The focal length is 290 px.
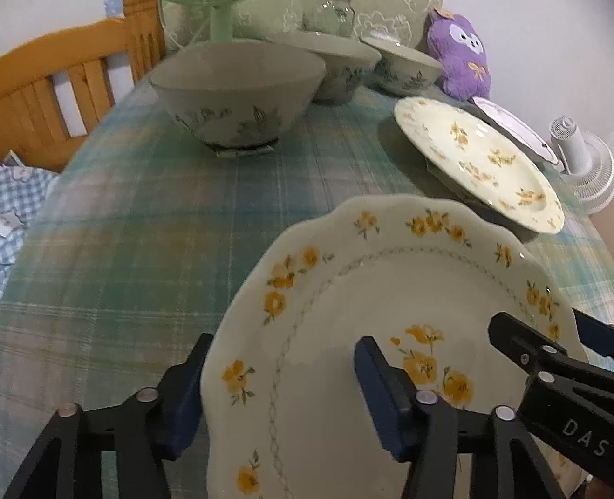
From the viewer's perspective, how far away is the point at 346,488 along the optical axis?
0.273 feet

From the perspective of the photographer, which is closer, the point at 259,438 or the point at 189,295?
the point at 259,438

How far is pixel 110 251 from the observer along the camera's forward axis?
0.143 meters

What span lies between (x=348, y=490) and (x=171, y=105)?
0.217m

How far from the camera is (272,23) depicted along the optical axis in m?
0.434

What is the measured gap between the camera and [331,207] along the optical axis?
189 mm

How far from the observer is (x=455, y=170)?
188mm

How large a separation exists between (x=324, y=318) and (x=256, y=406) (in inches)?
1.92

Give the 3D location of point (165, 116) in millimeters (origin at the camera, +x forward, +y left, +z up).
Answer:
(244, 141, 139)

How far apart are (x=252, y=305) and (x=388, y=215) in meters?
0.086

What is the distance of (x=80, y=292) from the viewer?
0.124 metres

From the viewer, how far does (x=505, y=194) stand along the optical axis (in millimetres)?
237

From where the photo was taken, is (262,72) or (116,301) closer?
(116,301)

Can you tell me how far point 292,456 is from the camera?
0.281 ft

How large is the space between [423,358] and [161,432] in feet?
0.389

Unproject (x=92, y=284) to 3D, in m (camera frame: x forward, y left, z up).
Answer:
(0.129, 0.121, -0.018)

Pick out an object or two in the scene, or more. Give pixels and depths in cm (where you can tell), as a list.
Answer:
- glass jar [329, 10]
- small pink-rimmed plate [515, 126]
- plaid tablecloth [133, 257]: 14.4 cm
- wooden bedframe [31, 103]
- larger round yellow-flowered plate [477, 158]: 27.2 cm
- purple plush toy [463, 56]: 38.9 cm

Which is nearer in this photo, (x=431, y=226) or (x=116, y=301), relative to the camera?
(x=116, y=301)
